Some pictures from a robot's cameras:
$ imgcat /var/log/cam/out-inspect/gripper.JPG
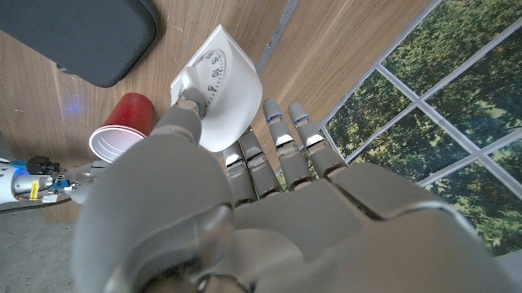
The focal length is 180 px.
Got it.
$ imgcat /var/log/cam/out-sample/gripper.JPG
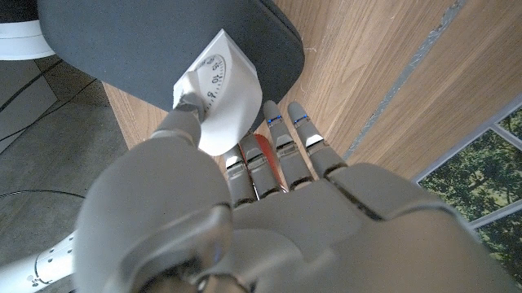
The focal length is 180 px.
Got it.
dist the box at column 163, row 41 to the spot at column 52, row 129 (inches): 59.8
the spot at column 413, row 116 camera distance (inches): 14.8
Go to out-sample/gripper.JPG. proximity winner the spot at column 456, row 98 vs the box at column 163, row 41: box at column 163, row 41
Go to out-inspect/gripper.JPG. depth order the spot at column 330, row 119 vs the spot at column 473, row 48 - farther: spot at column 330, row 119
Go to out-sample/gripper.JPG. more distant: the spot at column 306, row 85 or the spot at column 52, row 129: spot at column 52, row 129
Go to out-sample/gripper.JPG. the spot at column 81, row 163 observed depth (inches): 40.8
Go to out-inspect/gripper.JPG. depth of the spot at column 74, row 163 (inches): 20.3
